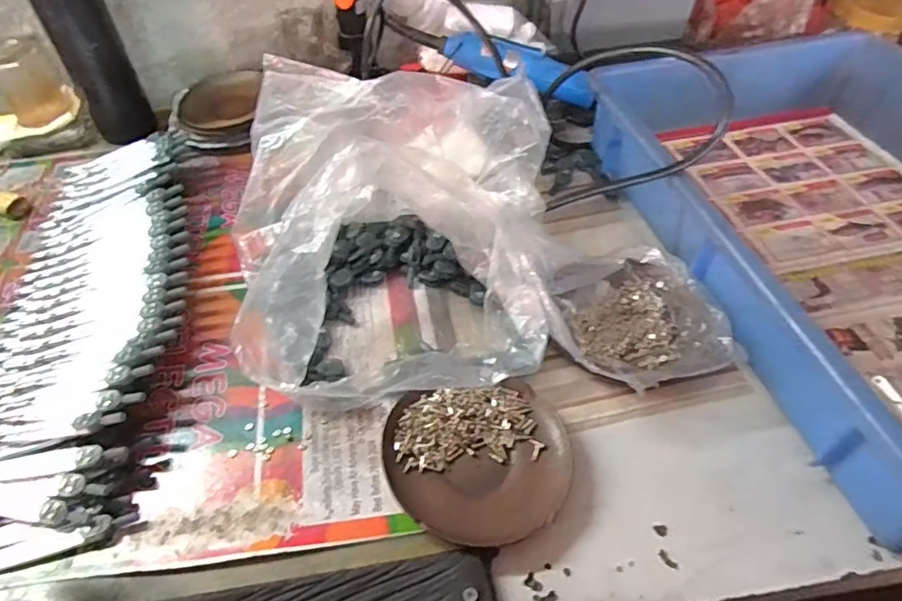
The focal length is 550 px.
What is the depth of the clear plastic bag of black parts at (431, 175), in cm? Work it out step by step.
Opposite edges: (387, 73), (387, 398)
Physical size ≈ 25.4 cm
Size in the image = 398 − 73 = 325 px
Distance = focal length × physical size / size in the image = 550 × 25.4 / 325 = 43.0 cm
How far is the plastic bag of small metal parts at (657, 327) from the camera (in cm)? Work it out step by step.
Opposite edges: (548, 318), (727, 318)
Physical size ≈ 12.8 cm
Size in the image = 727 − 548 = 179 px
Distance = focal length × physical size / size in the image = 550 × 12.8 / 179 = 39.3 cm
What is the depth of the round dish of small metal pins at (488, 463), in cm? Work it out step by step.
Opposite edges: (382, 462), (573, 462)
Physical size ≈ 11.9 cm
Size in the image = 573 − 382 = 191 px
Distance = focal length × physical size / size in the image = 550 × 11.9 / 191 = 34.3 cm
